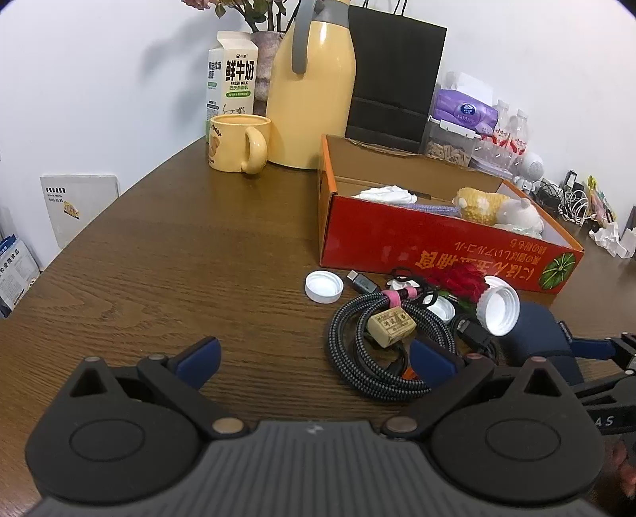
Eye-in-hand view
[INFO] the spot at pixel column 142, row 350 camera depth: 17 cm.
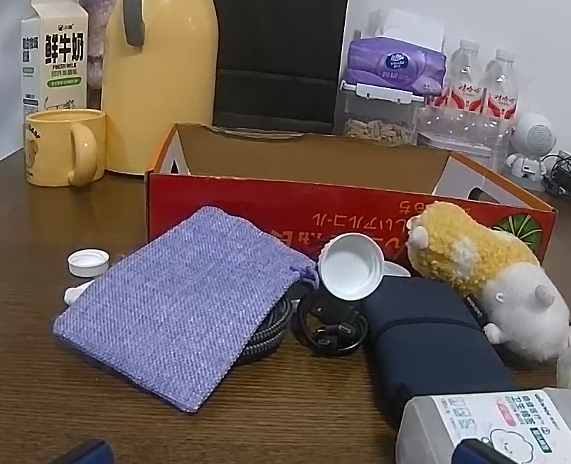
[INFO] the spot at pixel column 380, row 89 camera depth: 71 cm.
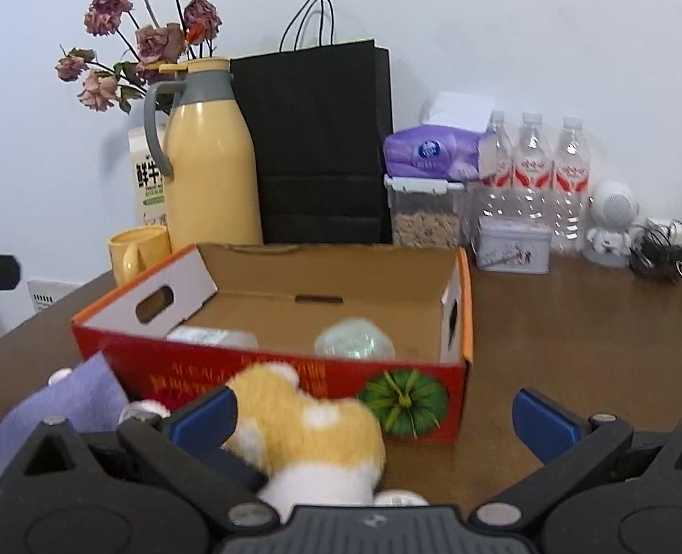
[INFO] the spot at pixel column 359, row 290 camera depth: 49 cm.
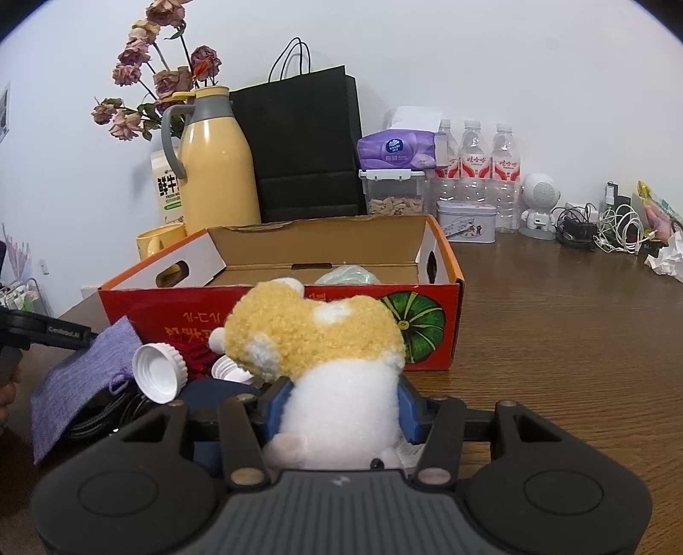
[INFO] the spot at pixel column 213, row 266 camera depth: 44 cm.
